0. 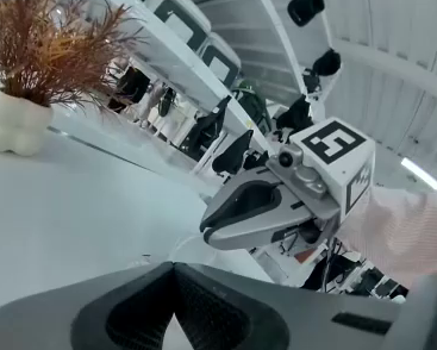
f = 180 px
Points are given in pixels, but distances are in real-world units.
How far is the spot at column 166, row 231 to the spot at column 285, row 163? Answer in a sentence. The spot at column 166, row 231 and the spot at column 285, row 163 are 206 millimetres apart.
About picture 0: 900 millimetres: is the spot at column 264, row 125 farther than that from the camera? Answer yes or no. Yes.
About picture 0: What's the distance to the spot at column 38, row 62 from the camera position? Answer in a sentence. From the lens, the spot at column 38, row 62 is about 107 millimetres away.
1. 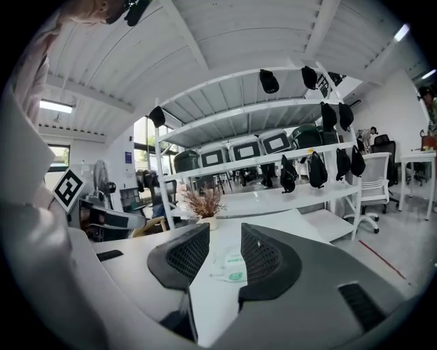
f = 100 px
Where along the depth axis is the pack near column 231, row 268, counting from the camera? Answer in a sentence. From the look of it, the pack near column 231, row 268 is 239 millimetres from the camera.
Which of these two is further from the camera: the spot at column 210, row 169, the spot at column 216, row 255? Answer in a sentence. Measured from the camera, the farther of the spot at column 210, row 169 and the spot at column 216, row 255 is the spot at column 210, row 169.
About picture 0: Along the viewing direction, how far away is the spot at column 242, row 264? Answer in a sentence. The distance from the camera to the spot at column 242, row 264 is 377 millimetres.
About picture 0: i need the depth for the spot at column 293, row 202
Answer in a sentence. Along the camera's viewing axis, the spot at column 293, row 202 is 191 millimetres out.
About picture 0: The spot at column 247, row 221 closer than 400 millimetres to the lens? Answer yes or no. Yes.
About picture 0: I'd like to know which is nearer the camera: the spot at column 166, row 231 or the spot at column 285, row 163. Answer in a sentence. In the comparison between the spot at column 166, row 231 and the spot at column 285, row 163, the closer to the camera is the spot at column 285, row 163.
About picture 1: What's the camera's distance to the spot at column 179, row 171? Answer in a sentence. The spot at column 179, row 171 sits 1102 millimetres from the camera.
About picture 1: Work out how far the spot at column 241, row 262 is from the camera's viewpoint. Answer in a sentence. The distance from the camera to the spot at column 241, row 262 comes out to 248 millimetres.
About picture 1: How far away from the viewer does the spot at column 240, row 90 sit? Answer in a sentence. The spot at column 240, row 90 appears at a camera distance of 996 millimetres.
